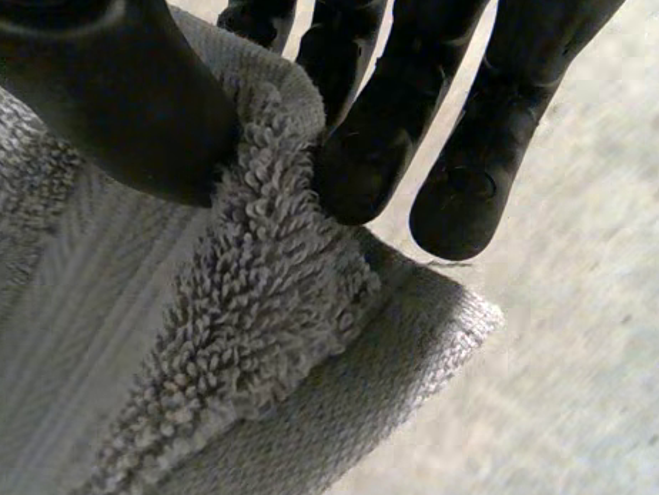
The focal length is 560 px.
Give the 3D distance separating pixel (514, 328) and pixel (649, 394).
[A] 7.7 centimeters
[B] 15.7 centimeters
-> B
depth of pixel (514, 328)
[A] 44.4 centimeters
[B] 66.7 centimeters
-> B
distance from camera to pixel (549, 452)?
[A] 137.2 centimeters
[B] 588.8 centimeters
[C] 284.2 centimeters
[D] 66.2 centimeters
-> D
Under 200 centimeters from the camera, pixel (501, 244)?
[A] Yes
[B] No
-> A
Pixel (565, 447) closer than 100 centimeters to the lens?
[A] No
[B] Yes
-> B
